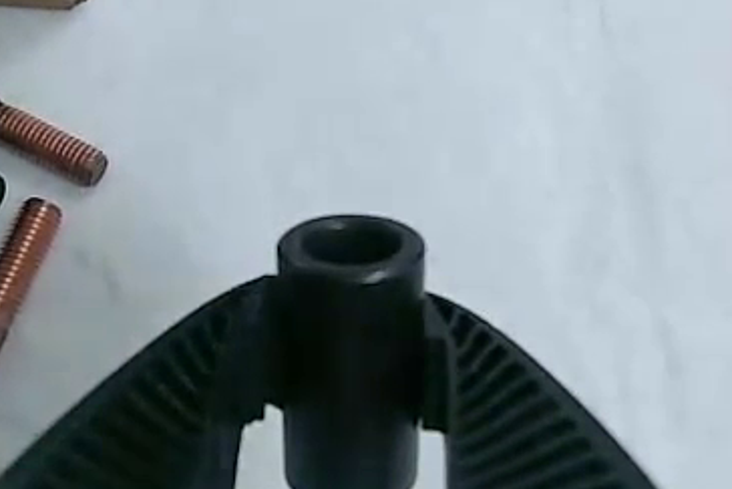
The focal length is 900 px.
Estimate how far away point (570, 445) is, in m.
0.10
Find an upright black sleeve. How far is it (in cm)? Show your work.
Position in the image: (350, 391)
Endpoints: (280, 364), (427, 364)
Apparent size = 427 − 280 = 147 px
Actual size ≈ 2.1 cm
Distance = focal length × actual size ÷ apparent size = 900 × 2.1 ÷ 147 = 12.9 cm
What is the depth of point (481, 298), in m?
0.21
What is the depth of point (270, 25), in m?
0.23
